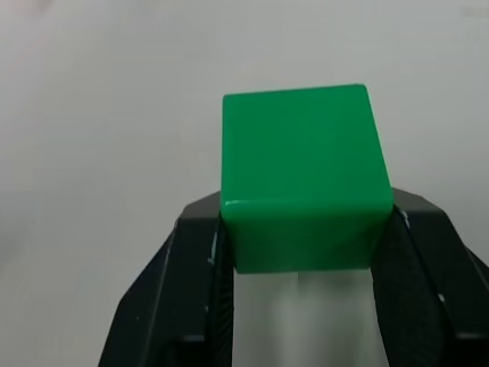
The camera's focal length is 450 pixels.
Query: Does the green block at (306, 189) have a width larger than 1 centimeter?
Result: Yes
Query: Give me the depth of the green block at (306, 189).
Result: About 7.7 centimeters
